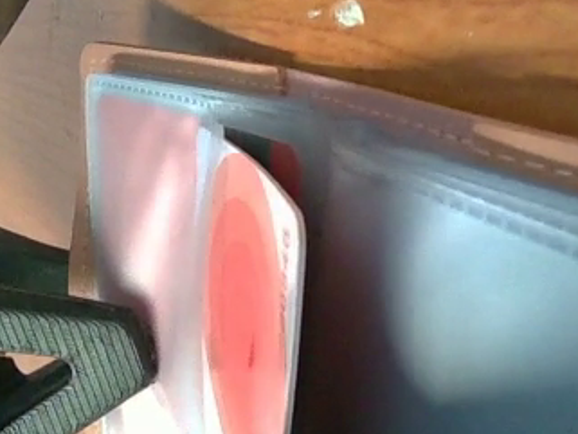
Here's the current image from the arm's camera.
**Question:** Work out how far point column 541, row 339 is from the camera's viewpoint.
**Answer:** 7.1cm

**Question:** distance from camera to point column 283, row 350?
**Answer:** 9.7cm

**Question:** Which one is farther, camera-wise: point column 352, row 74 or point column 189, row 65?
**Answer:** point column 189, row 65

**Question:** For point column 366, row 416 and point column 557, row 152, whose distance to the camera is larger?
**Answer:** point column 366, row 416

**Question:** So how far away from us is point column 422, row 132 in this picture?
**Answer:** 8.3cm

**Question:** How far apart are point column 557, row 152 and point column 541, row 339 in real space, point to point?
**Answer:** 1.9cm

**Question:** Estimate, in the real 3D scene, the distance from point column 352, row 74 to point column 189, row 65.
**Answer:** 4.0cm

